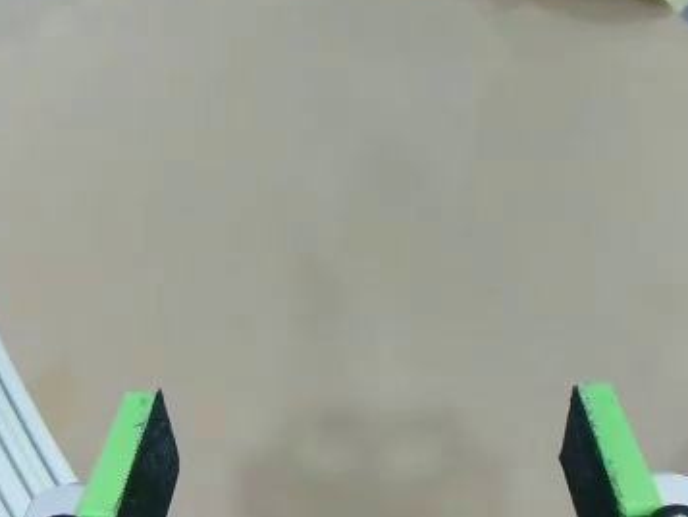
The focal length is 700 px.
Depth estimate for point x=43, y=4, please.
548 mm

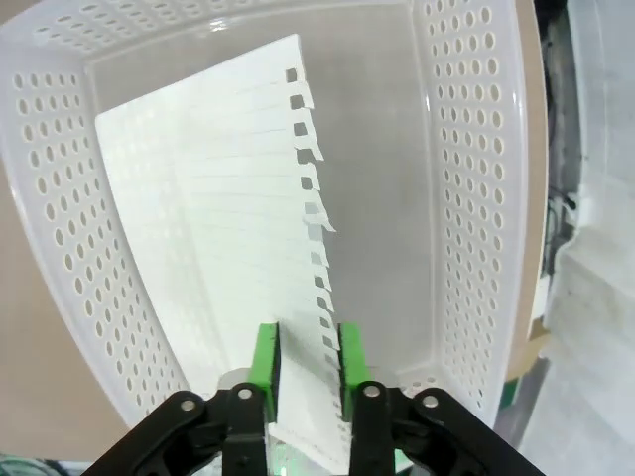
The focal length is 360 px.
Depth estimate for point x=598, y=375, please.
1016 mm

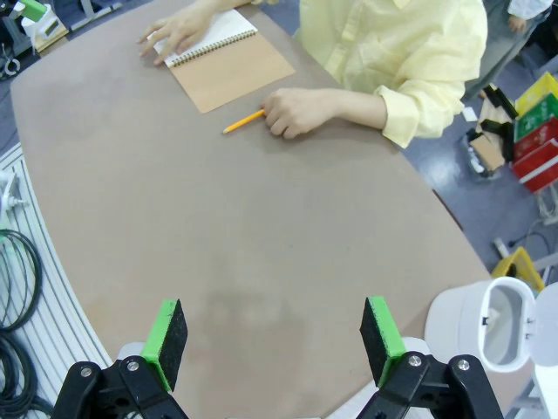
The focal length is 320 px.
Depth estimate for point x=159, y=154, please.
485 mm

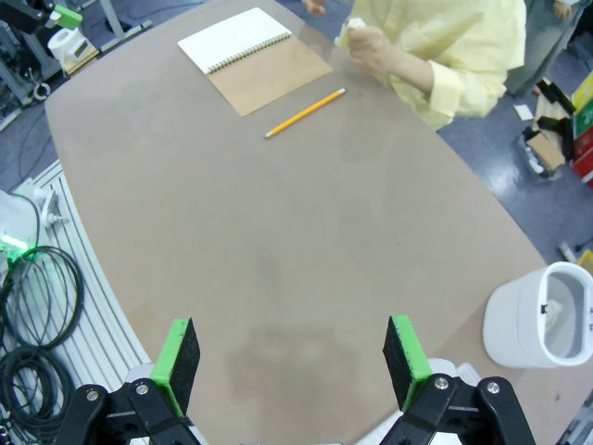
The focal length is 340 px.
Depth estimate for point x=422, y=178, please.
524 mm

